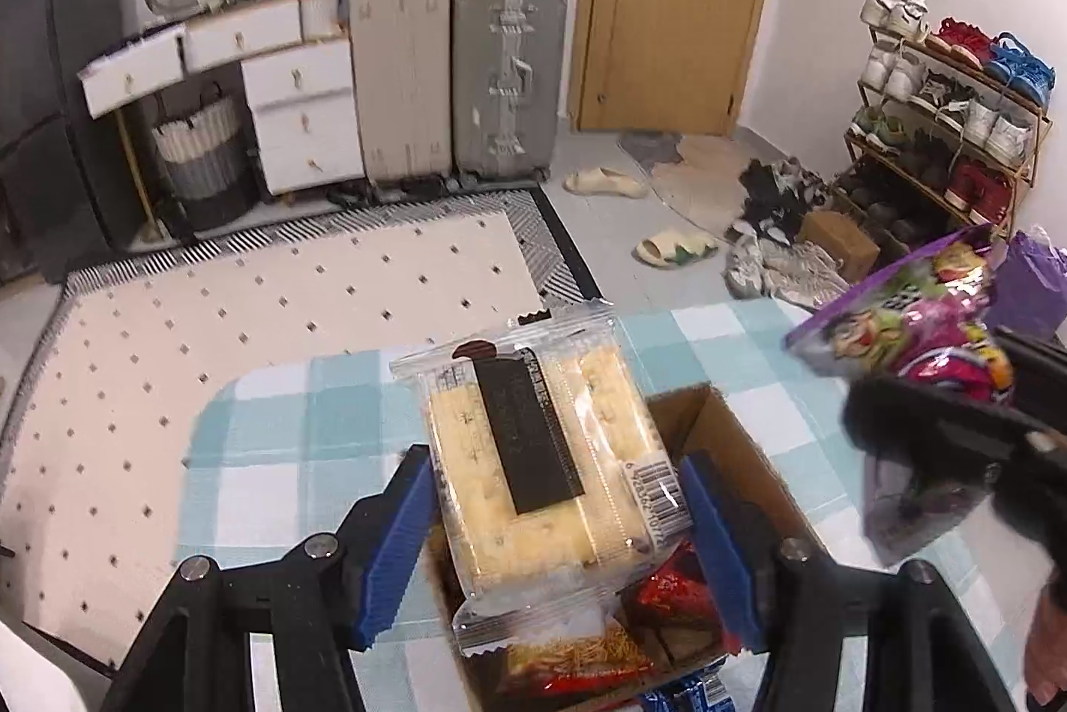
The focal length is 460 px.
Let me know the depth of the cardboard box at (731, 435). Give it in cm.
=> 27.6 centimetres
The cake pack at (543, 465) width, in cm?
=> 5.9 centimetres
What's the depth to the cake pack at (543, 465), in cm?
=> 11.0 centimetres
